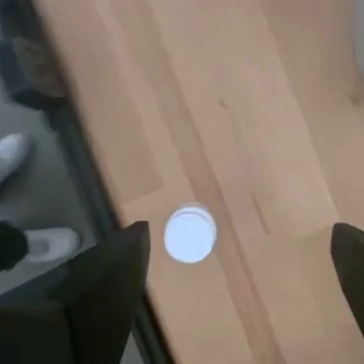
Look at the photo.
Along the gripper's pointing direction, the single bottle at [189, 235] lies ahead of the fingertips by 11 centimetres.
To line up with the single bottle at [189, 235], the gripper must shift left.
